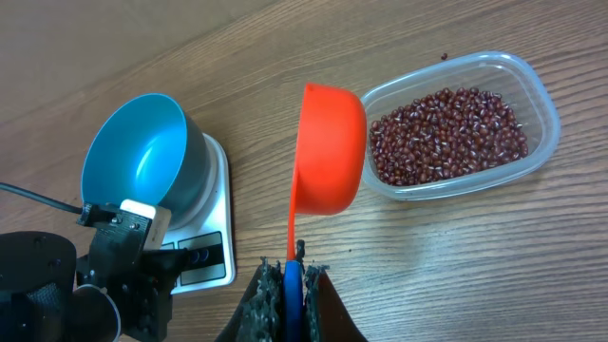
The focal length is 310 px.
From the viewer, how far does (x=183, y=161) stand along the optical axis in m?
0.33

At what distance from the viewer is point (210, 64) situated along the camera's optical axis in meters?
0.53

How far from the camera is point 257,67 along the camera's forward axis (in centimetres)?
47.9

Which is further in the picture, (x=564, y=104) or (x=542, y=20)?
(x=542, y=20)

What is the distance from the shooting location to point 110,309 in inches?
10.11

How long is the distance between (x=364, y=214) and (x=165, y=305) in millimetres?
218

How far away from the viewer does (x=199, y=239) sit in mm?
387

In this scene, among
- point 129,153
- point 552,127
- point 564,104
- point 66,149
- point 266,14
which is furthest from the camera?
point 66,149

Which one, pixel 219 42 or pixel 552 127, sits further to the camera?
pixel 219 42

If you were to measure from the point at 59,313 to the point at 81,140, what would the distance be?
1.669ft

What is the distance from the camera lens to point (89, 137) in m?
0.59

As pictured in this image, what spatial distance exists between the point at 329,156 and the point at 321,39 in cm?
38.1

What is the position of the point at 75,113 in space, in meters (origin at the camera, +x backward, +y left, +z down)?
(-0.638, 0.472, -0.117)

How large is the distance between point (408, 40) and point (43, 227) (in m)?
0.68

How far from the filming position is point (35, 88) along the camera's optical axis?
65.2cm

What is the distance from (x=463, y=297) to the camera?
0.28m

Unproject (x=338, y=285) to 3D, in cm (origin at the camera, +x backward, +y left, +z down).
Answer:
(-32.7, -3.9, 12.3)

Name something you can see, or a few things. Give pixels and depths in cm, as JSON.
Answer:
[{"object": "orange-red scoop", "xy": [331, 152], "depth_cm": 11.8}]
